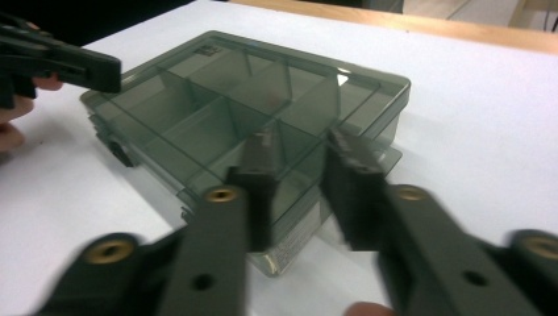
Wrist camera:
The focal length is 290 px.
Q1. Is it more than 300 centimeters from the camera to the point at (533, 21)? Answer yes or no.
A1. No

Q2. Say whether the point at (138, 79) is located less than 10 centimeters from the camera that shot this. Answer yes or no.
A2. No

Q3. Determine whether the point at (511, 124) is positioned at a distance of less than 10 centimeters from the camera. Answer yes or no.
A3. No

